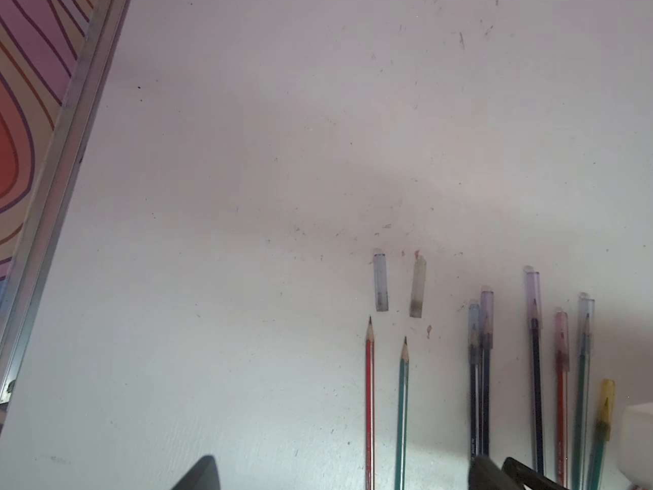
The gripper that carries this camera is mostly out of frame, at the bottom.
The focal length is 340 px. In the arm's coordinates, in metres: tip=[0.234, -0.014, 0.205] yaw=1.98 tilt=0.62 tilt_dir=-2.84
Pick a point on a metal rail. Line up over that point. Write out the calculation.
Metal rail: pixel (27, 280)
Where the gripper would land: (325, 383)
Gap right in the picture ~ -0.270 m
Gap up in the picture ~ 0.084 m
Picture right, in the arm's axes = (cos(yaw), sin(yaw)) = (cos(1.98), sin(1.98)) = (-0.398, 0.917)
Picture up, in the arm's axes = (-sin(yaw), cos(yaw)) = (-0.917, -0.398)
Move = gap right * picture right + gap up * picture up = -0.270 * (-0.398, 0.917) + 0.084 * (-0.917, -0.398) = (0.030, -0.281) m
Target = tip + move = (0.234, -0.014) + (0.030, -0.281) = (0.264, -0.295) m
Distance to move = sqrt(0.030**2 + (-0.281)**2) = 0.283 m
Lined up already (within 0.02 m)? 0.283 >= 0.02, so no
